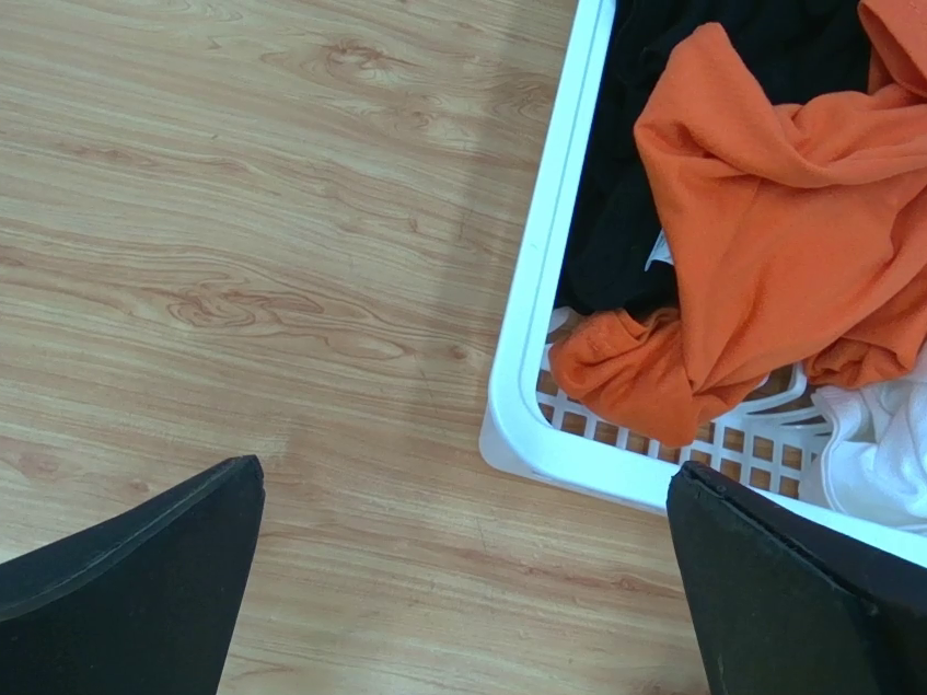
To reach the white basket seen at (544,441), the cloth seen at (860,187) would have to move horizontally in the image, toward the left.
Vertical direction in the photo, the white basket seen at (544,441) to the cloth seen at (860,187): up.
